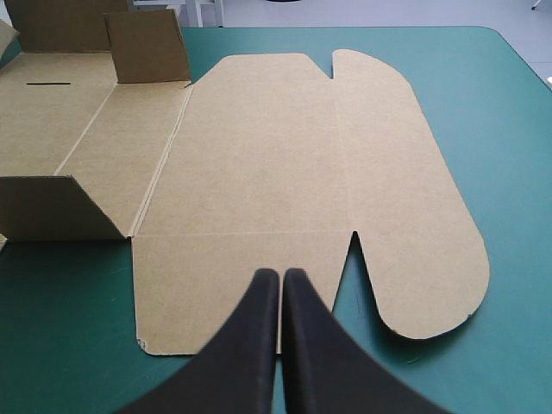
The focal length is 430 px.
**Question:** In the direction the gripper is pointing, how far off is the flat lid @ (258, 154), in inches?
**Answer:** 12.6 in.

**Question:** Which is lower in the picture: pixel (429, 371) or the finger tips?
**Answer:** Pixel (429, 371).

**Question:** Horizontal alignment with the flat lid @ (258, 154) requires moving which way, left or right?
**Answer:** Left.

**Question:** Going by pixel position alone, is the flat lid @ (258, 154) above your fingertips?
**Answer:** Yes.

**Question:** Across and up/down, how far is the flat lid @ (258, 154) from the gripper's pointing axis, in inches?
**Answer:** Left 0.8 in; down 2.0 in.

